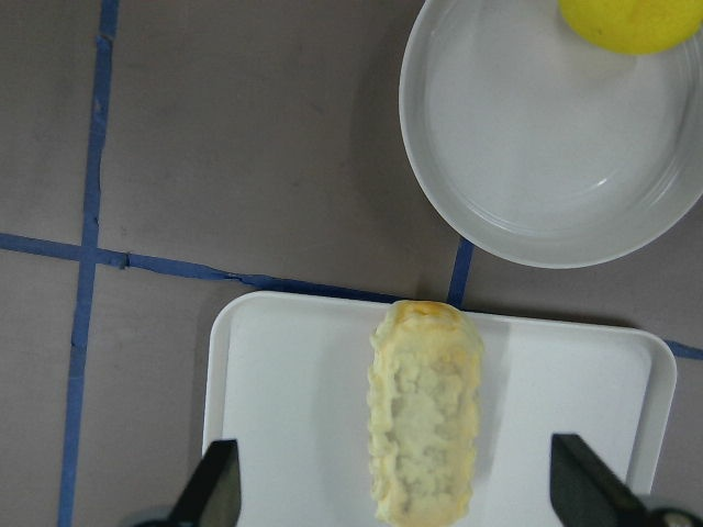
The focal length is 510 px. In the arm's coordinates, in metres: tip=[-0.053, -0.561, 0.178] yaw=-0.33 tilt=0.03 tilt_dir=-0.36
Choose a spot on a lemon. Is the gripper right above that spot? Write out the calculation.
Lemon: pixel (623, 26)
Going straight down, the gripper lands at: (365, 321)
Offset right in the picture ≈ 0.135 m
Offset up in the picture ≈ 0.166 m
Picture right, in the arm's axes = (cos(yaw), sin(yaw)) = (cos(-0.33), sin(-0.33)) = (0.946, -0.324)
Picture up, in the arm's axes = (-sin(yaw), cos(yaw)) = (0.324, 0.946)
Move = offset right × picture right + offset up × picture up = 0.135 × (0.946, -0.324) + 0.166 × (0.324, 0.946) = (0.181, 0.113) m
New position = tip + move = (-0.053, -0.561) + (0.181, 0.113) = (0.128, -0.448) m
Length of the move = √(0.181² + 0.113²) = 0.213 m
Lined up (within 0.02 m)? 0.213 ≥ 0.02, so no
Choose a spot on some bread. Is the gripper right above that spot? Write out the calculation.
Bread: pixel (428, 346)
Going straight down, the gripper lands at: (365, 321)
Offset right in the picture ≈ 0.034 m
Offset up in the picture ≈ -0.005 m
Picture right, in the arm's axes = (cos(yaw), sin(yaw)) = (cos(-0.33), sin(-0.33)) = (0.946, -0.324)
Picture up, in the arm's axes = (-sin(yaw), cos(yaw)) = (0.324, 0.946)
Move = offset right × picture right + offset up × picture up = 0.034 × (0.946, -0.324) + (-0.005) × (0.324, 0.946) = (0.031, -0.016) m
New position = tip + move = (-0.053, -0.561) + (0.031, -0.016) = (-0.022, -0.577) m
Length of the move = √(0.031² + (-0.016)²) = 0.035 m
Lined up (within 0.02 m)? 0.035 ≥ 0.02, so no
